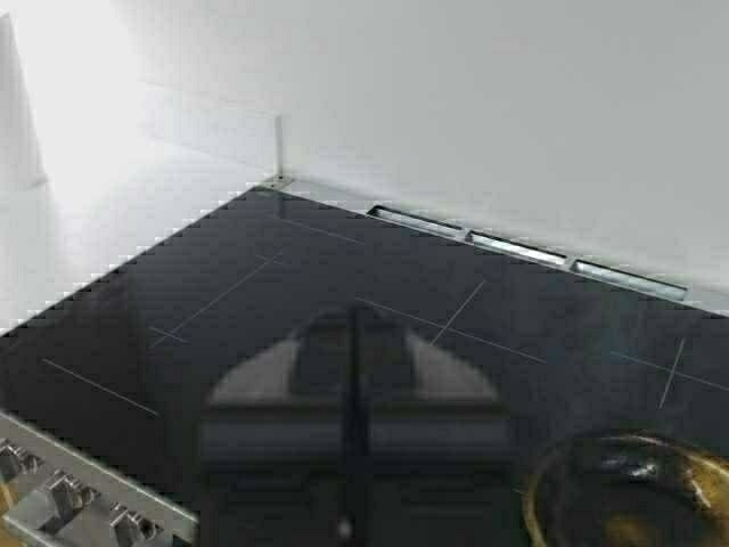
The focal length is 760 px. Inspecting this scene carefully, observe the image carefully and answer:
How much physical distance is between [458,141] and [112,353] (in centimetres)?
44.6

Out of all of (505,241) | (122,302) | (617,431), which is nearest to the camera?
(617,431)

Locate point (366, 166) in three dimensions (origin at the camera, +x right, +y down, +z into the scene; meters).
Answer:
(-0.003, -0.157, 0.938)

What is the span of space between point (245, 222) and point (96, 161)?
0.919 feet

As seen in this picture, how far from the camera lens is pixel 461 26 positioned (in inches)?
31.74

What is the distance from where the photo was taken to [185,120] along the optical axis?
1.00 metres

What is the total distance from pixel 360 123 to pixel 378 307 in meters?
0.25

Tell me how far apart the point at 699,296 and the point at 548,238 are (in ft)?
0.58

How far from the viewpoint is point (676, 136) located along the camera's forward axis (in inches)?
30.82

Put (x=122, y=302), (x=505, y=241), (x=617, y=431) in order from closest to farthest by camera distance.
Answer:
(x=617, y=431) → (x=122, y=302) → (x=505, y=241)

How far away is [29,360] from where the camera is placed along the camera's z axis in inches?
26.59

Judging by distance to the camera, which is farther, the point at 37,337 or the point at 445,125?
the point at 445,125

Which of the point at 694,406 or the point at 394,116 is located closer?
the point at 694,406

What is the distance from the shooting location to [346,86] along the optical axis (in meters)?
0.89

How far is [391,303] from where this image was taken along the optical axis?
782 millimetres

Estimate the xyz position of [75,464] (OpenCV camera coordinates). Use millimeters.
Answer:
(-229, 132, 597)

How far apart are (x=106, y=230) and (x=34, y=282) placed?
4.55 inches

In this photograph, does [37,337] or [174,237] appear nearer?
[37,337]

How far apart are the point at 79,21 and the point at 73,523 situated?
649 millimetres

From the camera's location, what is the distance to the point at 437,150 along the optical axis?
0.89 metres

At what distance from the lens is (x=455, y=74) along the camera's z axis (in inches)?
32.91

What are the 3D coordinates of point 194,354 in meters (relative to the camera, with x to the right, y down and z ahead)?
(-0.158, 0.055, 0.695)

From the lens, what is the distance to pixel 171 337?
0.71 m
